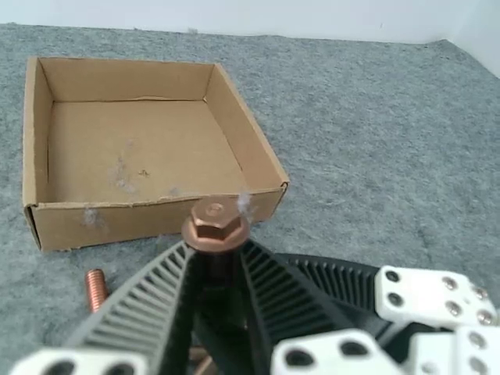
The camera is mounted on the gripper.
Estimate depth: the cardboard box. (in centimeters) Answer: 26.9 cm
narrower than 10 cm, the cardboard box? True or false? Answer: False
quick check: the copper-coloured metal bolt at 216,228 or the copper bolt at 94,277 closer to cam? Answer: The copper-coloured metal bolt
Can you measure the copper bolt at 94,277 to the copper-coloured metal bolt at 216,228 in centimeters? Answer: 9.8 cm
